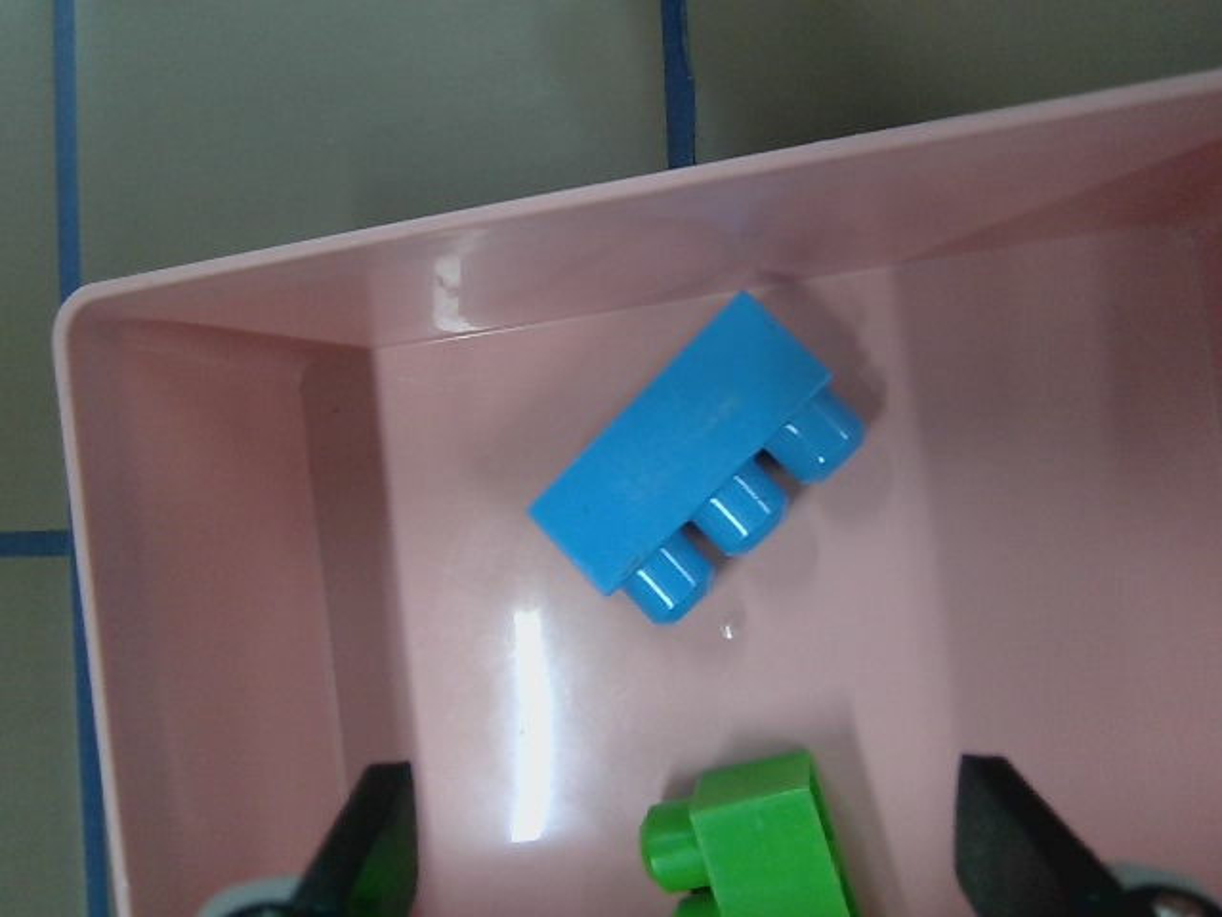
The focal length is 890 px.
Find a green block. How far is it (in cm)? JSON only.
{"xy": [753, 841], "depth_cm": 26.7}
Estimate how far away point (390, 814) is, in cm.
13.0
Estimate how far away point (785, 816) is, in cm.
26.6
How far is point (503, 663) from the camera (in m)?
0.317
